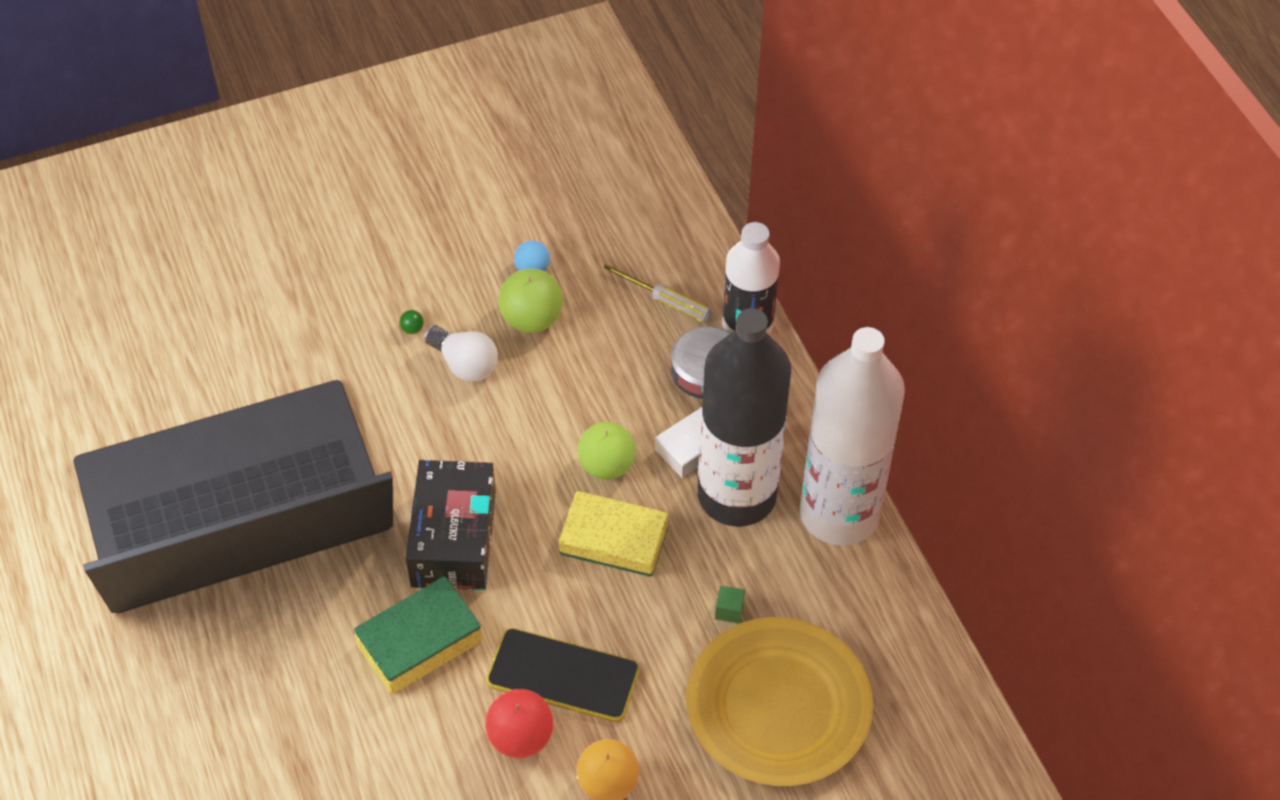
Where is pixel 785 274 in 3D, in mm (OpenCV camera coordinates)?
(225, -194, 3052)

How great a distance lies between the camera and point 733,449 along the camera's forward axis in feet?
6.677

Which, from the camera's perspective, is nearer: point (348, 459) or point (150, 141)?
point (348, 459)

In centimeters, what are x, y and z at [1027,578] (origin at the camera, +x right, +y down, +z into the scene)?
(49.3, 22.7, 251.4)

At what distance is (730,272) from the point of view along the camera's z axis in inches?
87.38

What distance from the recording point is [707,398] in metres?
2.004

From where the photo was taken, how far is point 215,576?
6.835ft

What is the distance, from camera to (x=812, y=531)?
7.041 feet

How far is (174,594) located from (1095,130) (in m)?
1.070

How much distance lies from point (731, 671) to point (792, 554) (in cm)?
16.1

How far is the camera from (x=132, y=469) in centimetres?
218.0

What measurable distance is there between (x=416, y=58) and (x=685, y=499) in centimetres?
75.7

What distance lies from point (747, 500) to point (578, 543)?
186 millimetres

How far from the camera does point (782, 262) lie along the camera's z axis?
3.048 meters

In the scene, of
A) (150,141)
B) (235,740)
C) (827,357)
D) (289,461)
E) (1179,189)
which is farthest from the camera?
(827,357)

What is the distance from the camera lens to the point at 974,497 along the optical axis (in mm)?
2599

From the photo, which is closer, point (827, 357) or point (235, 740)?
point (235, 740)
